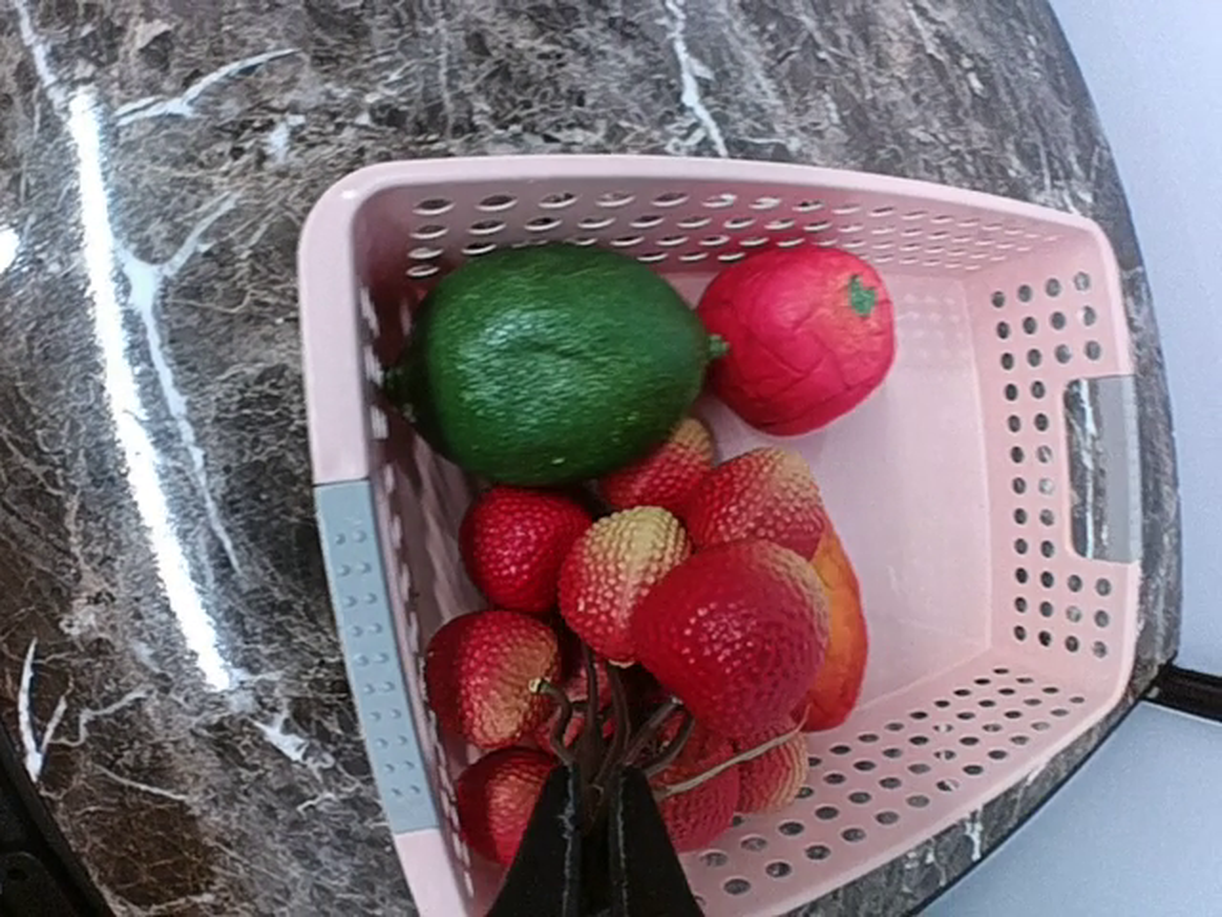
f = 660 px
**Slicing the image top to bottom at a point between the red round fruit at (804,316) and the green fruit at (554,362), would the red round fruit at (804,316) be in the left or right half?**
right

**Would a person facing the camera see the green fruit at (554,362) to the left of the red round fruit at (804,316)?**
no

